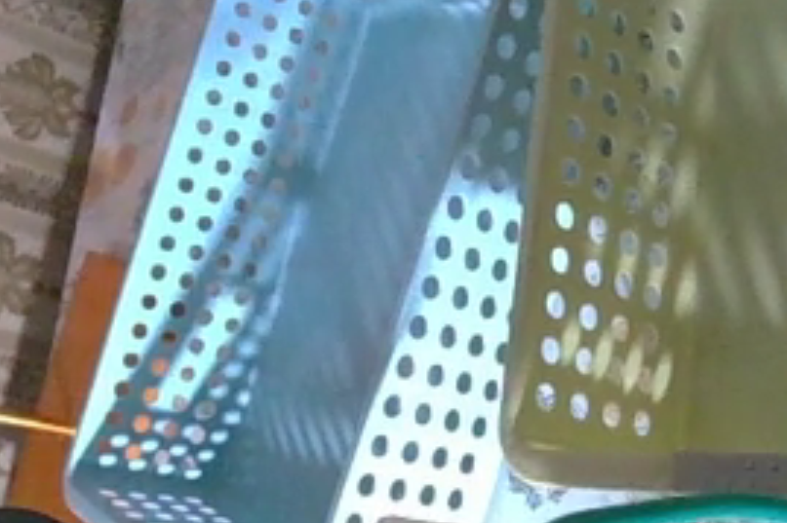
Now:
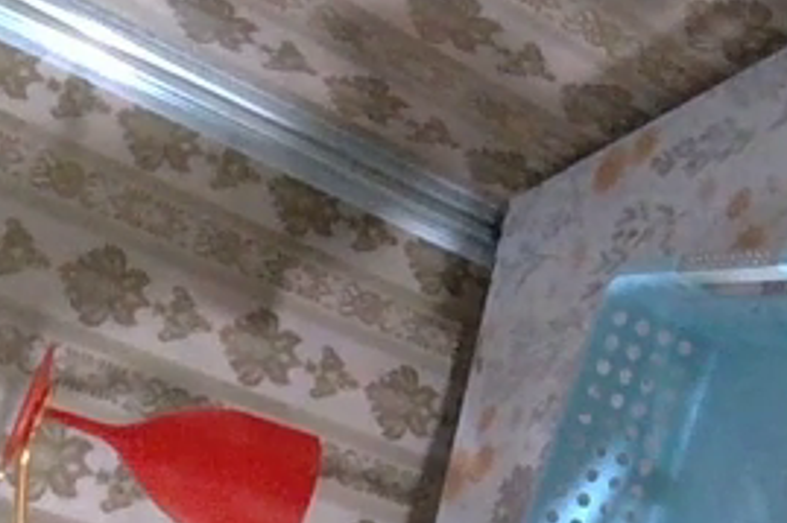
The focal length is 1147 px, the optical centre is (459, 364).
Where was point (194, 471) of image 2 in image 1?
out of view
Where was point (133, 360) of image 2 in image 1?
out of view
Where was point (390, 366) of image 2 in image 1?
[19, 54]
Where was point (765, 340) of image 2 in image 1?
[417, 11]
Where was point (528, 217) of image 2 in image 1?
out of view
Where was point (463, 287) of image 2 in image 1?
out of view
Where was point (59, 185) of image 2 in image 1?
out of view
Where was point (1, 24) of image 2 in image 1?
out of view
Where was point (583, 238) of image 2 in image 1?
out of view
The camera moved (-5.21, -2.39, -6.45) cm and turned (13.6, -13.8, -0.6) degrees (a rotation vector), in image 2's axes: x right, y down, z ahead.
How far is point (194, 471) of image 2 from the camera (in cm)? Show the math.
Match in image 1: out of view, so can't triangulate
Estimated depth ≈ 65.9 cm
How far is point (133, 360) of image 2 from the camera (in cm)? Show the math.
Match in image 1: out of view, so can't triangulate
Estimated depth ≈ 89.1 cm
